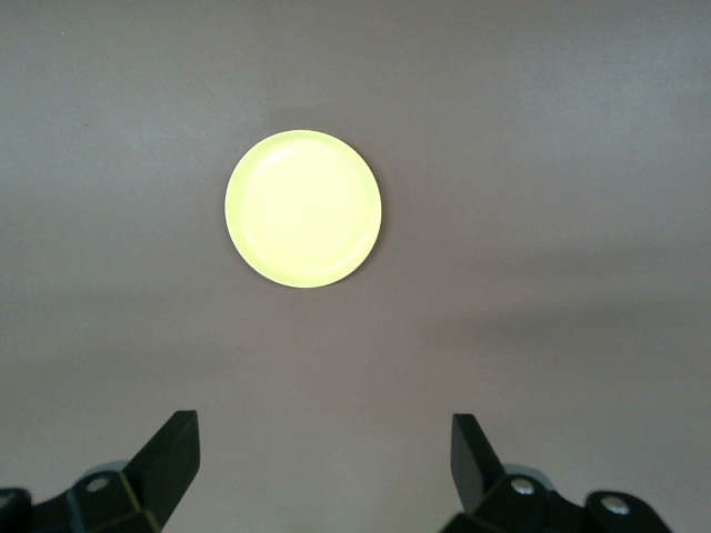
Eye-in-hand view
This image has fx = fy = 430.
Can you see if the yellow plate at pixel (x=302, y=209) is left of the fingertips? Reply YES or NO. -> YES
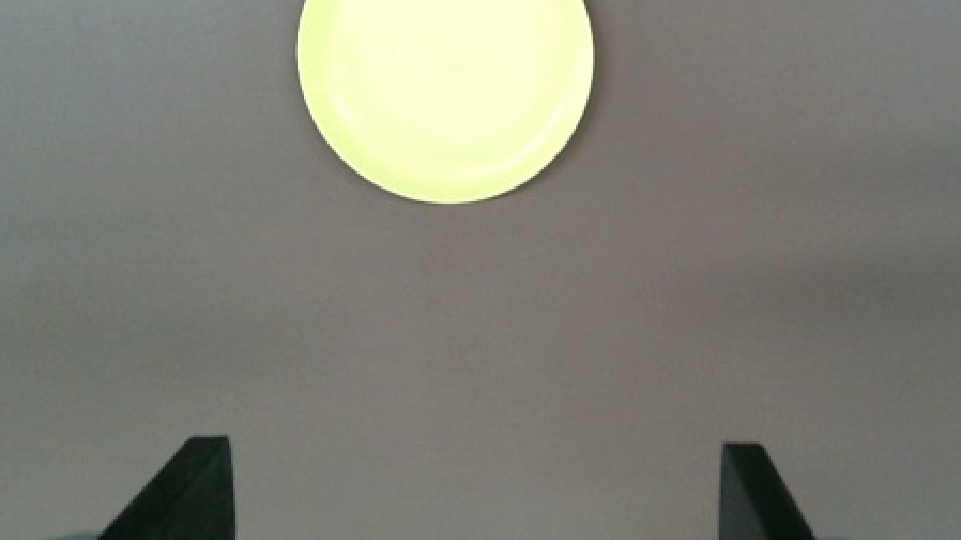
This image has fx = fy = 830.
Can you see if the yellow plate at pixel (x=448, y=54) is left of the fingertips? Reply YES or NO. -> YES
